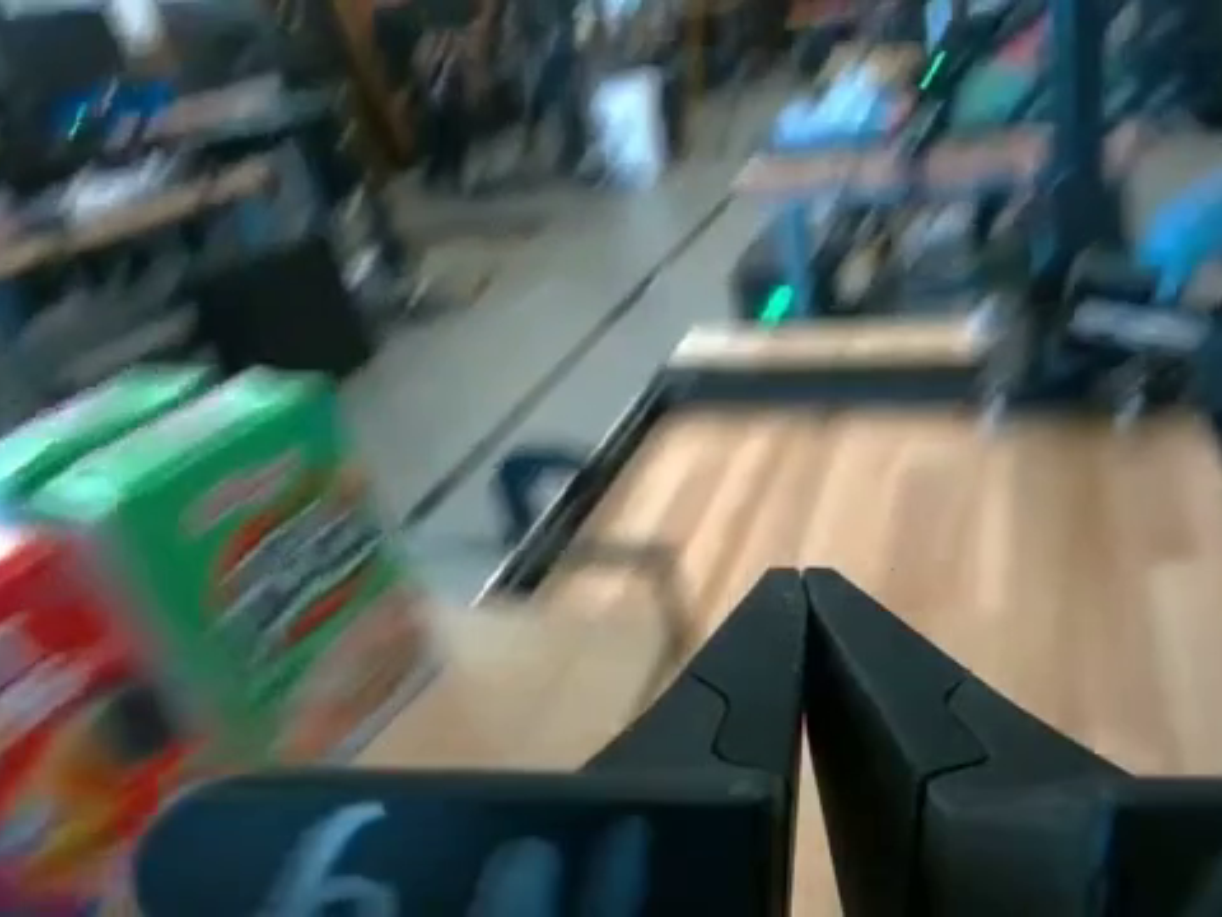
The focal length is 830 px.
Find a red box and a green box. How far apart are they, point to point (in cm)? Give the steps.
Red box: at (52, 750), depth ~ 19.8 cm
Green box: at (222, 513), depth ~ 23.6 cm
Gap across the image ~ 5.8 cm
Depth gap = 23.6 - 19.8 = 3.8 cm
Total distance = sqrt(gap across the image**2 + depth gap**2) = sqrt(5.8**2 + 3.8**2) = 6.9 cm
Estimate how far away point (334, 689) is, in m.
0.276
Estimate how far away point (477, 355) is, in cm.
366.1
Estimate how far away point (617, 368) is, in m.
3.293
